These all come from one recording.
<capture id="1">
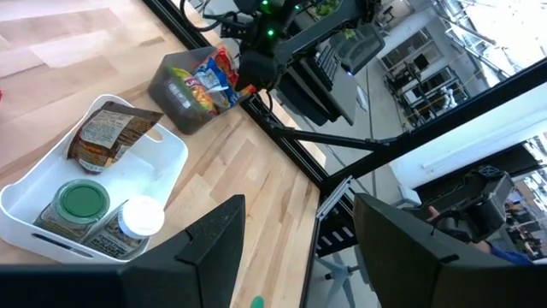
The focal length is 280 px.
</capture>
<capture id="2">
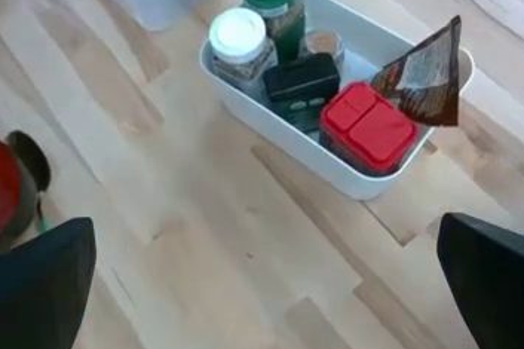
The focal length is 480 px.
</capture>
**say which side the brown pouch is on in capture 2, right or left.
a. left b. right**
b

